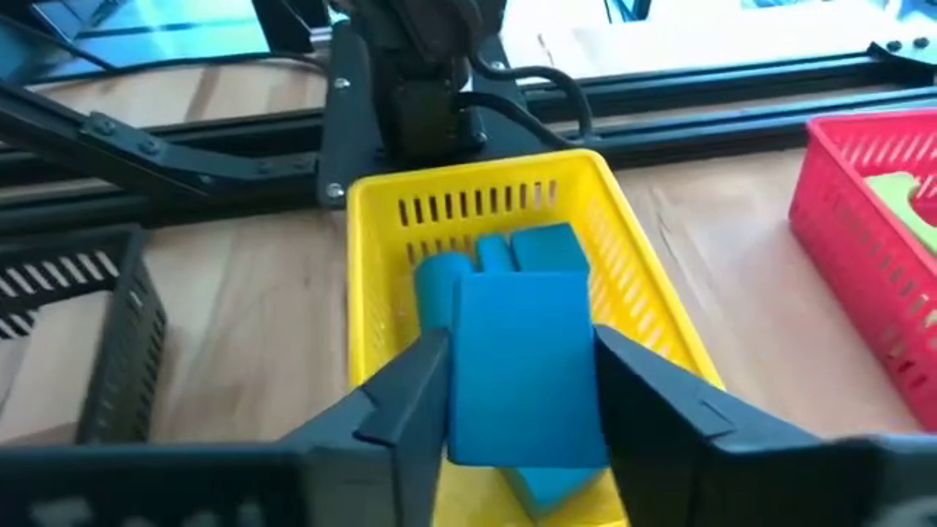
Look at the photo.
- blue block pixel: column 521, row 352
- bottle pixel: not visible
